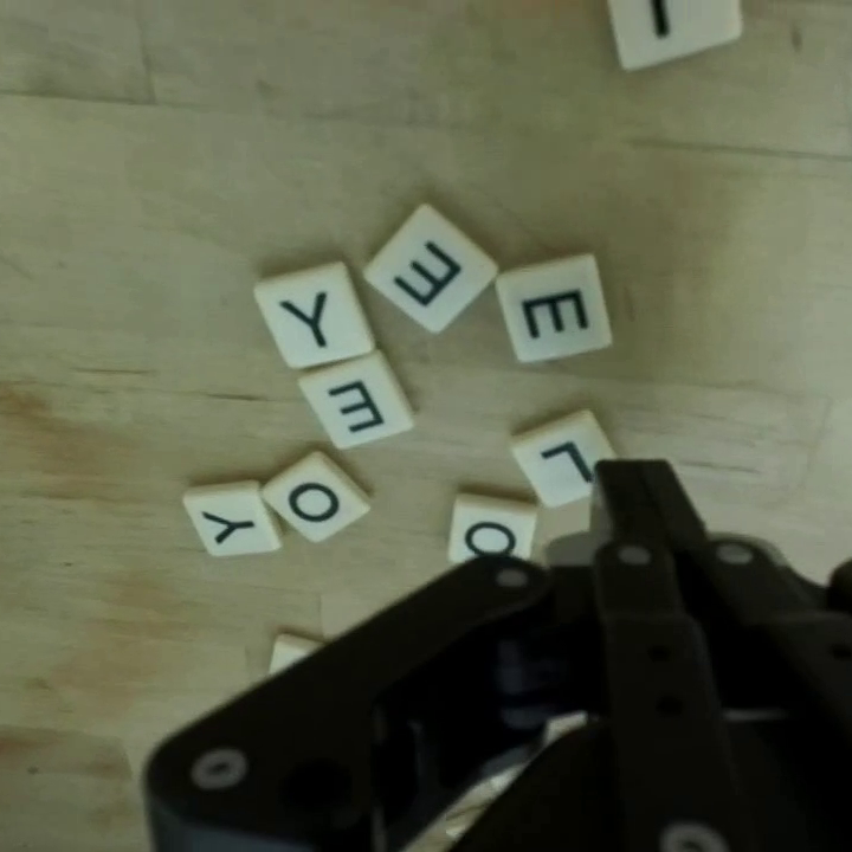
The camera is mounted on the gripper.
how wide would u say the block at pixel <431, 270> is
Report lengths in centimetres.
Roughly 1.9 centimetres.

Does a 2.9 centimetres opening suffice to grasp the tile at pixel <309, 305> across its width?
yes

If I'm looking through this camera, how far away is the block at pixel <431, 270>, in centimetres?
About 16.1 centimetres.

What is the distance between the camera and the tile at pixel <309, 305>, in centimetres?
Depth: 16.7 centimetres.

